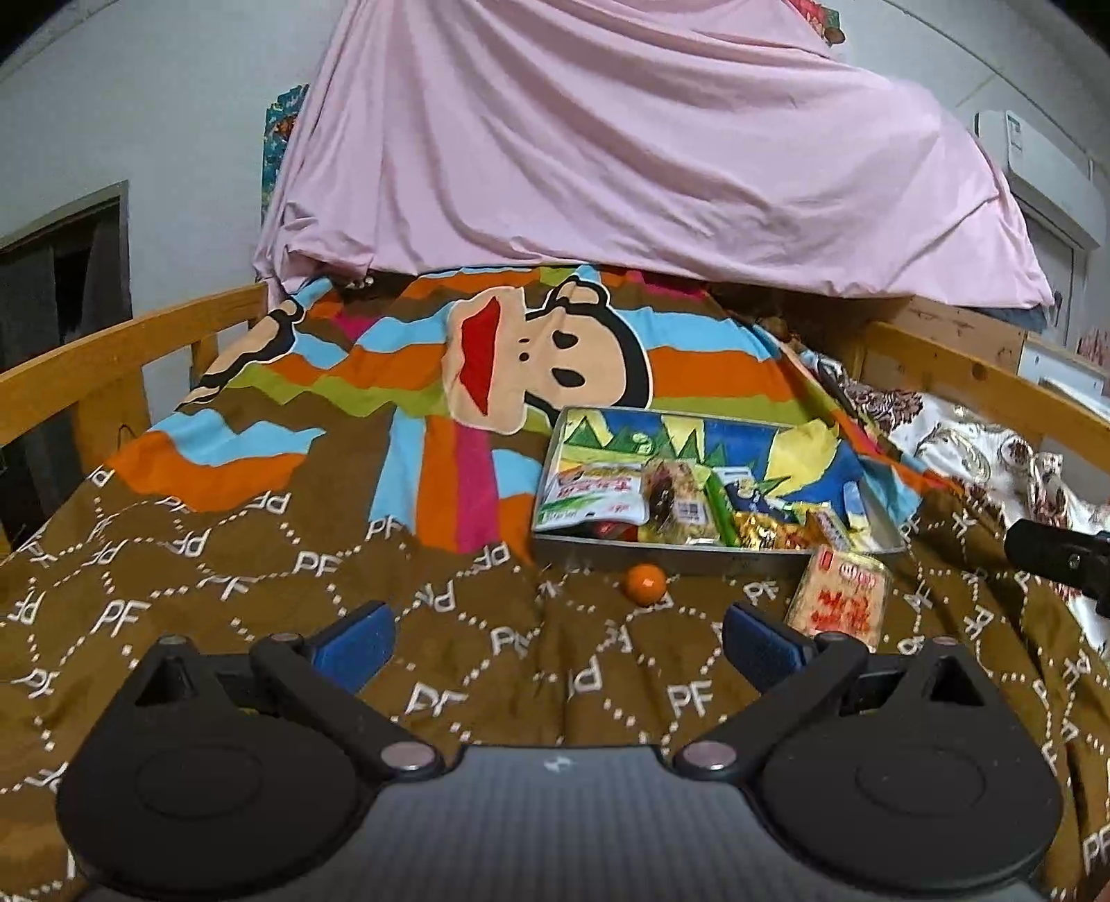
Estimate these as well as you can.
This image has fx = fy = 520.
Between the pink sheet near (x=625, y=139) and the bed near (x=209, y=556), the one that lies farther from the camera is the pink sheet.
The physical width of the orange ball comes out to 3.6cm.
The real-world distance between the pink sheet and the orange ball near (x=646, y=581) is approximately 77.3cm.
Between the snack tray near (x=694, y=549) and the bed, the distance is 37.2cm.
